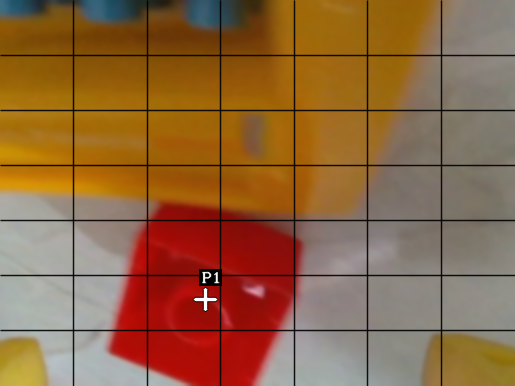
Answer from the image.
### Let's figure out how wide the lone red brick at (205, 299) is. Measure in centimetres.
3

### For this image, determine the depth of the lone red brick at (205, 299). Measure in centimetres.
10

